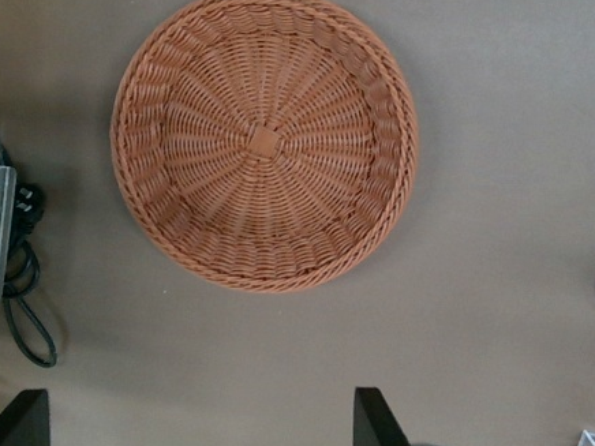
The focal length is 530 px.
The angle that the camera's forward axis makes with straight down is 18 degrees.
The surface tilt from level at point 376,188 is 52 degrees.
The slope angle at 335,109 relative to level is 1 degree.
